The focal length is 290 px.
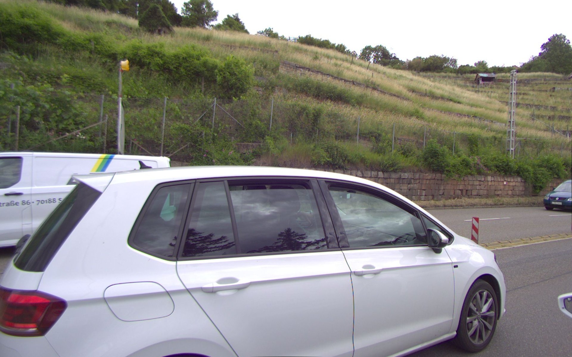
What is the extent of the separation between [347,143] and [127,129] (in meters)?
9.82

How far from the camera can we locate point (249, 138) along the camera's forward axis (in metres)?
12.7

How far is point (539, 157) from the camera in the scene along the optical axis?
835 inches

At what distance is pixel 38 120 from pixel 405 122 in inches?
738

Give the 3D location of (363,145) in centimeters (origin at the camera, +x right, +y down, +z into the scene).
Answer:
(397, -178, 1545)

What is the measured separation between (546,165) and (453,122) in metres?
8.45

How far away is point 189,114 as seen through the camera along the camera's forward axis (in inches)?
463

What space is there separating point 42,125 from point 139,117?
3245 millimetres

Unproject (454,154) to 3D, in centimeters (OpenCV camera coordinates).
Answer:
(1034, -154, 1823)

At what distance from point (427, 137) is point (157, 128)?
1635 centimetres

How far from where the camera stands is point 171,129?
11.1 m

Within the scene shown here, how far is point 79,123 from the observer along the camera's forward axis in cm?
983

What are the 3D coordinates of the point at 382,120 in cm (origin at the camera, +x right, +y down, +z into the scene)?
(596, -363, 1856)

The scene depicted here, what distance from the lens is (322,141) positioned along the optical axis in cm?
1423

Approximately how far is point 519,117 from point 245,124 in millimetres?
35351

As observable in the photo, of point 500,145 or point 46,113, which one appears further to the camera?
point 500,145

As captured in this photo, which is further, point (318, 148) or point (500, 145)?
point (500, 145)

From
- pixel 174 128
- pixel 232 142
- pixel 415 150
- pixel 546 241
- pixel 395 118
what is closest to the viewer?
pixel 546 241

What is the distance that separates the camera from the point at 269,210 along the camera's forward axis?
10.7ft

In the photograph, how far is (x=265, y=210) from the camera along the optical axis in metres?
3.23

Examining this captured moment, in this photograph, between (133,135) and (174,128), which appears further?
(174,128)

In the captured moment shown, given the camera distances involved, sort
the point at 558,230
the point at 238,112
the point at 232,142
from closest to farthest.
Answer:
the point at 558,230 → the point at 232,142 → the point at 238,112

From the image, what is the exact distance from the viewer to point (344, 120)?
17.0m
